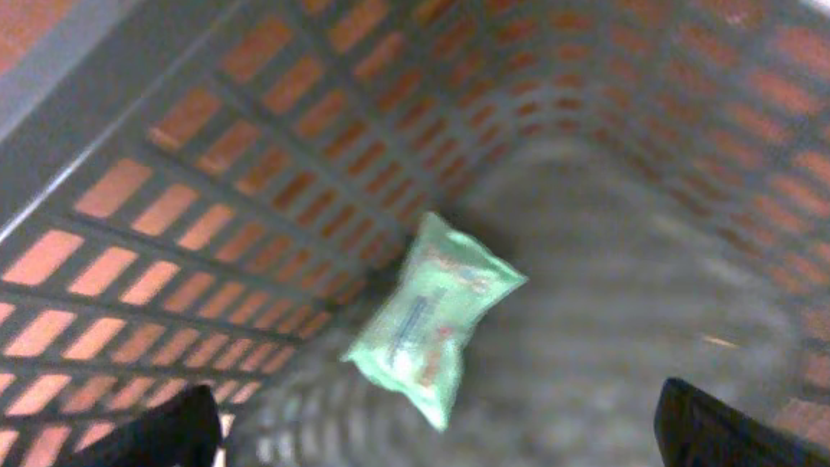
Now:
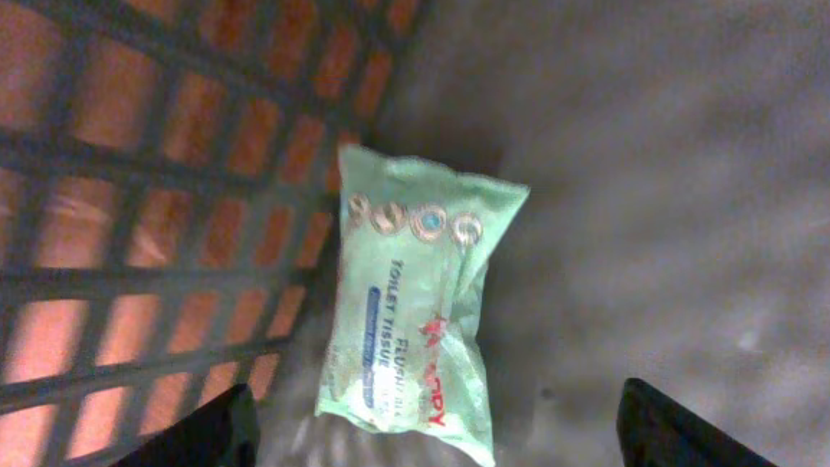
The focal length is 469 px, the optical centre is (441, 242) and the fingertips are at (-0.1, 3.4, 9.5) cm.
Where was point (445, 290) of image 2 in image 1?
[459, 314]
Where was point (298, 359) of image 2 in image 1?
[339, 325]
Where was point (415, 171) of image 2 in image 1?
[465, 242]
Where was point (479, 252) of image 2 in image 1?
[485, 301]
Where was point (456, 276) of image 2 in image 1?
[467, 309]
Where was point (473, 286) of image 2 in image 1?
[474, 319]
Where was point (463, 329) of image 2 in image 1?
[459, 340]
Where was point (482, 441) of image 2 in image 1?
[443, 409]
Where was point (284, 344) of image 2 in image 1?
[337, 310]
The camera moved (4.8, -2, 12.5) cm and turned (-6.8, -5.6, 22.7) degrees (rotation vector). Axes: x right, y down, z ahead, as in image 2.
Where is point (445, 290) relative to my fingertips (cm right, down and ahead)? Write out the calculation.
In image 1: (459, 314)
Lens distortion: small
Corrected for the turn = (459, 314) rotated by (6.8, 5.6, -22.7) degrees = (519, 238)
Parallax in x = 519 - 445 = 74 px
Pixels from centre = 519 - 441 = 78 px
Depth = (focal length * move right - pixels from centre * move ahead) / parallax = (469 * 4.8 - 78 * 12.5) / 74 = (2251.2 - 975) / 74 = 1276.2 / 74 = 17.2 cm
Right of the camera = (x - centre x) * depth / focal length = (445 - 441) * 17.2 / 469 = 0.1 cm
Down from the camera = (y - centre y) * depth / focal length = (290 - 242) * 17.2 / 469 = 1.8 cm
Offset = (right, down, depth) - fingertips = (0.1, 1.8, 17.2) - (-0.1, 3.4, 9.5) = (0.2, -1.6, 7.7) cm
Between the fingers? no
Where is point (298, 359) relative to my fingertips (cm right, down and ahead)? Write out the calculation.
In image 1: (339, 325)
Lens distortion: small
Corrected for the turn = (339, 325) rotated by (6.8, 5.6, -22.7) degrees = (414, 292)
Parallax in x = 414 - 298 = 116 px
Pixels from centre = 414 - 441 = -27 px
Depth = (focal length * move right - pixels from centre * move ahead) / parallax = (469 * 4.8 - (-27) * 12.5) / 116 = (2251.2 - (-337.5)) / 116 = 2588.7 / 116 = 22.3 cm
Right of the camera = (x - centre x) * depth / focal length = (298 - 441) * 22.3 / 469 = -6.8 cm
Down from the camera = (y - centre y) * depth / focal length = (359 - 242) * 22.3 / 469 = 5.6 cm
Offset = (right, down, depth) - fingertips = (-6.8, 5.6, 22.3) - (-0.1, 3.4, 9.5) = (-6.7, 2.2, 12.8) cm
Between the fingers? no
